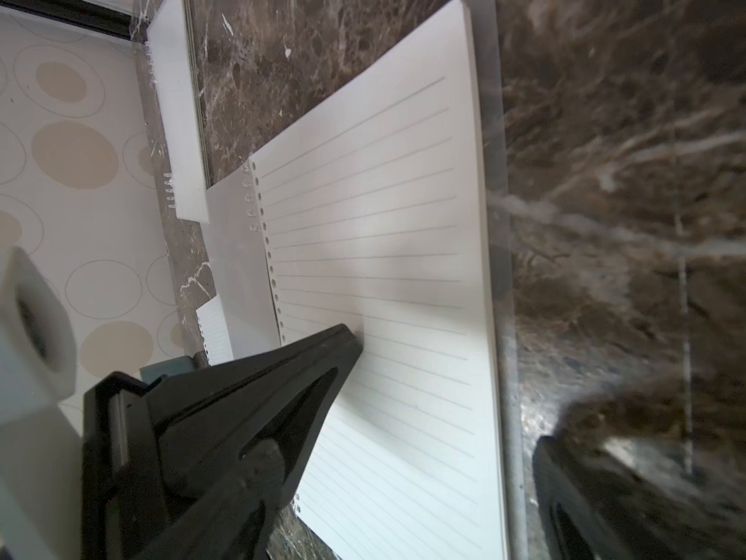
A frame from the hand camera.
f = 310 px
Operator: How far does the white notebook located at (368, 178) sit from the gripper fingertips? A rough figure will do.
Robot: The white notebook located at (368, 178) sits 10 centimeters from the gripper's fingertips.
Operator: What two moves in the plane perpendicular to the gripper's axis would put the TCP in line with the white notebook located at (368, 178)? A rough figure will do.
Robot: To center the white notebook located at (368, 178) on the tool axis, the gripper moves 2 centimeters to the left and 6 centimeters up.
